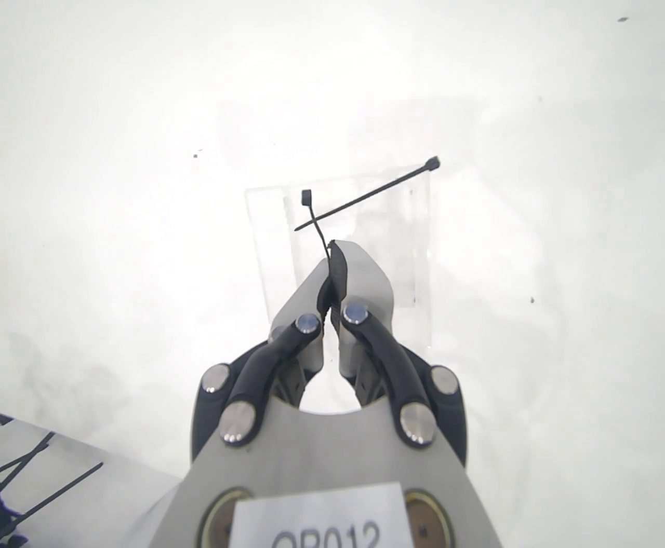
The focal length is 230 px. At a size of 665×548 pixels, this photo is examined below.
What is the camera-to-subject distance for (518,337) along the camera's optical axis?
149 millimetres

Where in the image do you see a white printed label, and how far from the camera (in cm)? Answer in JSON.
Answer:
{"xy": [319, 519], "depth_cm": 4.3}

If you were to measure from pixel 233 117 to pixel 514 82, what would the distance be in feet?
0.514

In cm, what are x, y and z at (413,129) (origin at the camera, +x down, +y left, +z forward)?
(-7.0, -3.6, 12.7)

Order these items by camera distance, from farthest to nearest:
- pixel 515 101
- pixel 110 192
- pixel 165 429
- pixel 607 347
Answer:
pixel 165 429 > pixel 110 192 > pixel 607 347 > pixel 515 101

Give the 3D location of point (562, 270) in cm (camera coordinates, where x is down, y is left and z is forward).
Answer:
(0.8, -12.5, 13.4)

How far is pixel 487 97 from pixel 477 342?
14.4 centimetres

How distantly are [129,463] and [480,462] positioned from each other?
0.411 metres

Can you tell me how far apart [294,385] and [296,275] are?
0.310ft

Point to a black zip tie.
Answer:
(310,212)

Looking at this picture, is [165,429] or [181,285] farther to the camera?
[165,429]

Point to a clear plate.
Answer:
[410, 250]

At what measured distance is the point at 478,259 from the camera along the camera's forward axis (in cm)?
13.9

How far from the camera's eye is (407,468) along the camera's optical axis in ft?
0.165

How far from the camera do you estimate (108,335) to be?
0.235m

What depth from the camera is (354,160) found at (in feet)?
0.454

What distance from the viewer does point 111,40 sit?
5.75 inches

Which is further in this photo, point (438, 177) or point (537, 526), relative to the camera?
point (537, 526)

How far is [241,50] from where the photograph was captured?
0.134 meters

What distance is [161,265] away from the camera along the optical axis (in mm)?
194
